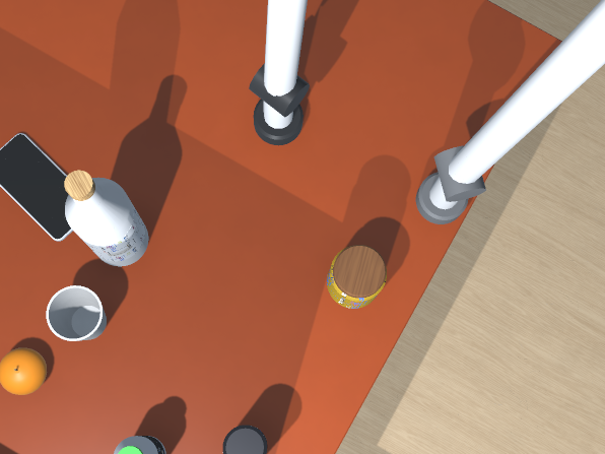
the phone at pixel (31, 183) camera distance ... 133 centimetres
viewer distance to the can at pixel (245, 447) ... 114 centimetres
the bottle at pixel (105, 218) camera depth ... 111 centimetres
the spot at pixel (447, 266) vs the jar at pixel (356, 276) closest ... the jar at pixel (356, 276)
